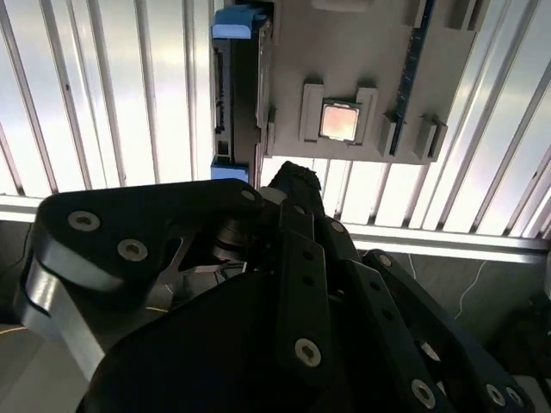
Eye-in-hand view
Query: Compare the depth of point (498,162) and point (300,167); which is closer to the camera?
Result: Point (300,167).
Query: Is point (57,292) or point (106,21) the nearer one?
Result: Point (57,292).
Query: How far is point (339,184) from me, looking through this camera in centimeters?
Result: 36.9 centimetres.
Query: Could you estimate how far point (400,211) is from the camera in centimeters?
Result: 38.4 centimetres.
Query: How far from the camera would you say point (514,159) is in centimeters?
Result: 34.6 centimetres.
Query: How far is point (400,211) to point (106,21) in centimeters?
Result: 34.4 centimetres.
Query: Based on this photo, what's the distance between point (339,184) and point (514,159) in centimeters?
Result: 17.9 centimetres.
